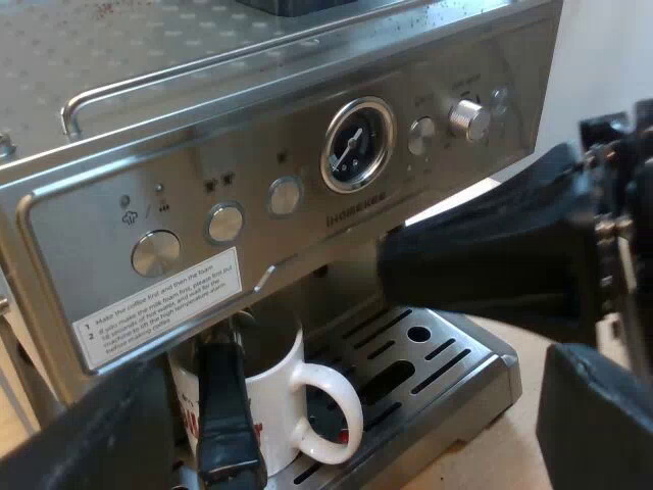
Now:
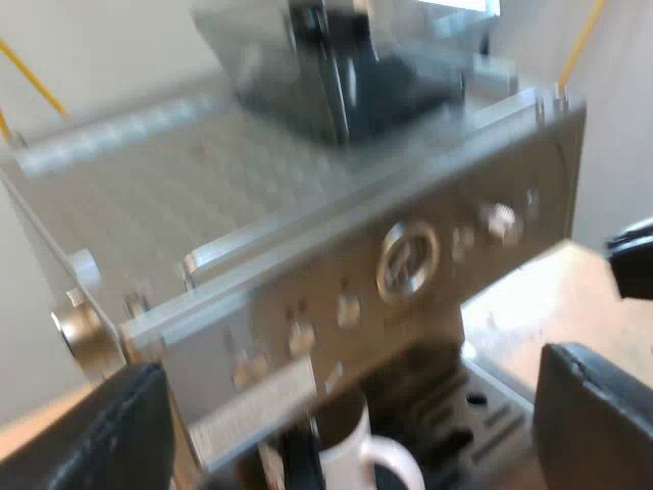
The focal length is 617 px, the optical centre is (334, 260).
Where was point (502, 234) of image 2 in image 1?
[466, 125]
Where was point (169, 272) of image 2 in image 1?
[49, 114]
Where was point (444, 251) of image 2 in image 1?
[400, 140]
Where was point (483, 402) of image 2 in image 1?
[425, 338]
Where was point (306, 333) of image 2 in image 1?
[231, 214]
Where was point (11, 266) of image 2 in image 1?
out of view
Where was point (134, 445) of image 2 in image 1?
on the gripper
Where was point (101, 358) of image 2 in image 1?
out of view
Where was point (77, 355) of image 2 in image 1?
out of view
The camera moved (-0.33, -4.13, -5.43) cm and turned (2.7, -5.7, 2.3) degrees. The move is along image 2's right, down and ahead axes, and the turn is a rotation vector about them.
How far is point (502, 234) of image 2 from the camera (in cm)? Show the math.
In image 1: (466, 125)
Lens distortion: small
Without the rotation = (466, 125) rotated by (-2.7, 5.7, -2.3) degrees = (525, 146)
Disparity in y = 146 - 234 = -88 px
Pixels from centre = 146 - 260 = -114 px
Depth = (focal length × move down - pixels from centre × move ahead) / disparity = (617 × (-4.13) - (-114) × (-5.43)) / (-88) = (-2548.21 - 619.02) / (-88) = -3167.23 / (-88) = 36.0 cm
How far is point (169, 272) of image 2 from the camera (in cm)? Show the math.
In image 1: (49, 114)
Lens distortion: small
Without the rotation = (49, 114) rotated by (-2.7, 5.7, -2.3) degrees = (118, 159)
Disparity in y = 159 - 272 = -113 px
Pixels from centre = 159 - 260 = -101 px
Depth = (focal length × move down - pixels from centre × move ahead) / disparity = (617 × (-4.13) - (-101) × (-5.43)) / (-113) = (-2548.21 - 548.43) / (-113) = -3096.64 / (-113) = 27.4 cm
